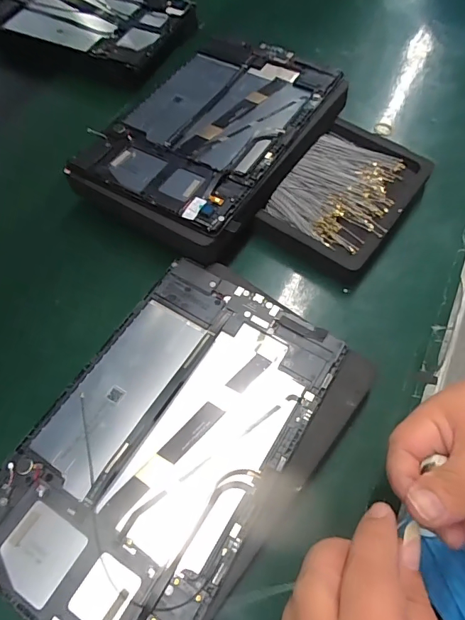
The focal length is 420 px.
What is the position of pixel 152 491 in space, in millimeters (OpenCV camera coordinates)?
(-49, 111, 250)

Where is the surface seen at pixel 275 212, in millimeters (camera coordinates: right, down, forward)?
(37, -85, 370)

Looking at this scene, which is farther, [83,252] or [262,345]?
[83,252]

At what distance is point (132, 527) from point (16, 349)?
0.551 ft

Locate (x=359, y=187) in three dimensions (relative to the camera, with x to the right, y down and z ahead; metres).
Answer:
(0.113, -0.109, 0.377)

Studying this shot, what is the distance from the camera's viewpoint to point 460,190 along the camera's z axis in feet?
1.338

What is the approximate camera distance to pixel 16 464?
25.4 centimetres

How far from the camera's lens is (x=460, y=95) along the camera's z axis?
0.480 meters

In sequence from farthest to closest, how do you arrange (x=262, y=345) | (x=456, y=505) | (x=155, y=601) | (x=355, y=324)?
(x=355, y=324) → (x=262, y=345) → (x=155, y=601) → (x=456, y=505)

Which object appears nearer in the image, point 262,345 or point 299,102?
point 262,345

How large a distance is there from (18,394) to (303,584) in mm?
237

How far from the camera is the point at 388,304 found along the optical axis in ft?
1.137

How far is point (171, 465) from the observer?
25.8 cm

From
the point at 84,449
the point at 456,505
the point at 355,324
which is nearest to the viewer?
the point at 456,505

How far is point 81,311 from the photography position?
1.121 feet

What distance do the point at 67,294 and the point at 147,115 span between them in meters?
0.183

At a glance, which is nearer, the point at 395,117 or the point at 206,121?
the point at 206,121

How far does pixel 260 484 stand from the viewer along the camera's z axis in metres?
0.251

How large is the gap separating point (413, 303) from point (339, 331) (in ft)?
0.229

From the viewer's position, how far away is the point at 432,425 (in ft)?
0.691

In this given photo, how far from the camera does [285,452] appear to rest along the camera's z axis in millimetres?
262

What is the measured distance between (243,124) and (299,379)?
0.238 m

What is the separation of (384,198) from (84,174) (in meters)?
0.260
